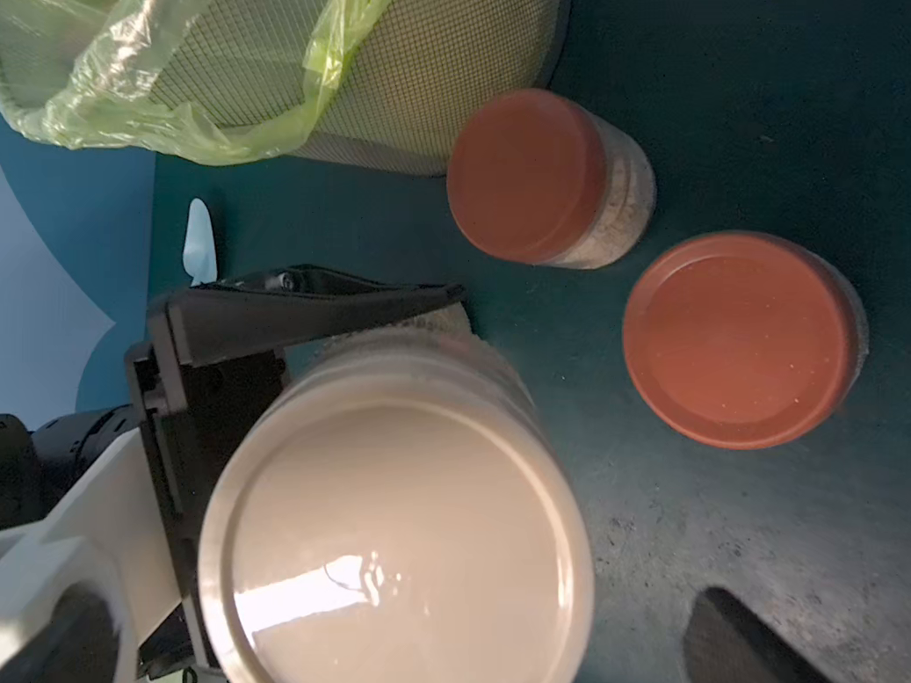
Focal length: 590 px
To push the jar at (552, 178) toward the gripper, which side of it should your hand go on, left or right, as seen from the camera?
Answer:
Right.
If the gripper must avoid moving toward the jar, should it shift right or left in the camera image?
Answer:
Left.
If you convert top-origin pixel y to y-up coordinates using y' = height - y, which has the smaller y', the jar or the beige lid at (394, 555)?
Answer:
The beige lid.
